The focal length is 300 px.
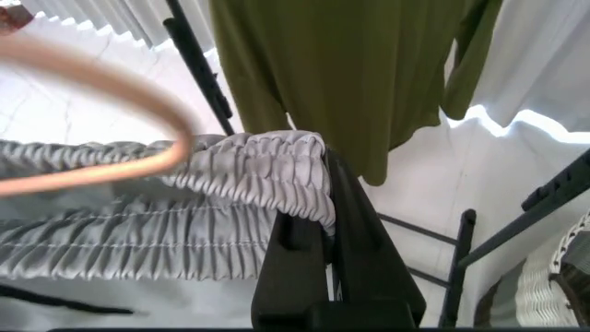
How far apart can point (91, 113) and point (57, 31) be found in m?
1.028

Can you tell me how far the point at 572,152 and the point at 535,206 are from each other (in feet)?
2.653

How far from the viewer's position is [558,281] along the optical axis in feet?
1.616

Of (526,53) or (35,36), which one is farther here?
(35,36)

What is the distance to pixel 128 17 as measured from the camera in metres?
1.629

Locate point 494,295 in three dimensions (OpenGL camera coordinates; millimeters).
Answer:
(506, -324, -735)

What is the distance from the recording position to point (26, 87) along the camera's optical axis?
1774mm

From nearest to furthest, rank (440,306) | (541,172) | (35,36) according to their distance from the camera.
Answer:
(440,306), (541,172), (35,36)

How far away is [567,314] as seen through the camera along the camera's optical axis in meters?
0.465

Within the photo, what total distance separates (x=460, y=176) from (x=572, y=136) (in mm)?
465

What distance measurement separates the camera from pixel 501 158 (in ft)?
3.652

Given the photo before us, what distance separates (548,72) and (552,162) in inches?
13.23

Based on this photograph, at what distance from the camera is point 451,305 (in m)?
0.856

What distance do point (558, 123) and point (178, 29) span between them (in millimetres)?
1352

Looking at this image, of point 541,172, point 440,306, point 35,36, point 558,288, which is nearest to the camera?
point 558,288

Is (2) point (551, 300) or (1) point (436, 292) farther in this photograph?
(1) point (436, 292)

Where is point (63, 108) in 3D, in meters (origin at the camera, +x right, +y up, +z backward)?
(-1.283, 0.325, -1.625)

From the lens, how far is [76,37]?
1990 mm

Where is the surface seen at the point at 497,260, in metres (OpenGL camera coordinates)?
(0.645, -0.297, -0.924)

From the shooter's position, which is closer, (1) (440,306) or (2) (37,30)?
(1) (440,306)

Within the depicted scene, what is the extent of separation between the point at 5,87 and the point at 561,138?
2906mm

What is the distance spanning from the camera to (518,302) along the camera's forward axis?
585mm

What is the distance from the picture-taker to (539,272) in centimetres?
54.6
